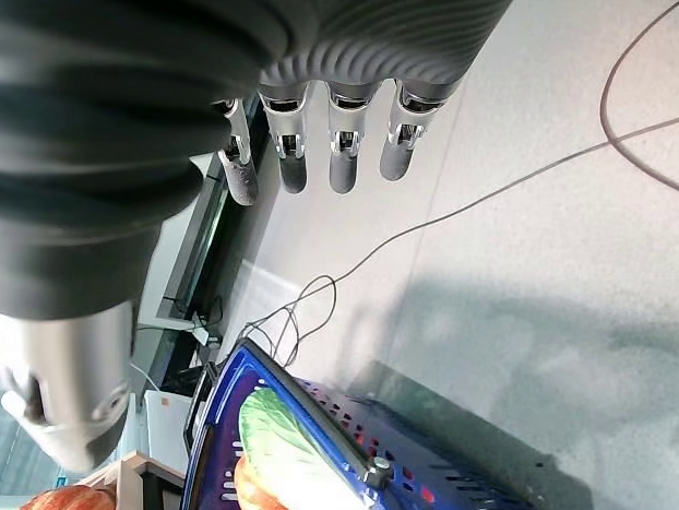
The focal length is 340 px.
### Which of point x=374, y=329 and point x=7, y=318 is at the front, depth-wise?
Point x=7, y=318 sits closer.

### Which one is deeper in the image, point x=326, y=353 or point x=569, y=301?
Looks like point x=326, y=353.

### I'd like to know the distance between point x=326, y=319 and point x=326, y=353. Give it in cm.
Looks like 10.8cm.

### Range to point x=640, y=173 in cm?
About 53.9cm from the camera.

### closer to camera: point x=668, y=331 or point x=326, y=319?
Point x=668, y=331 is nearer.

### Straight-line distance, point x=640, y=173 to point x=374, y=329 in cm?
~56.6cm

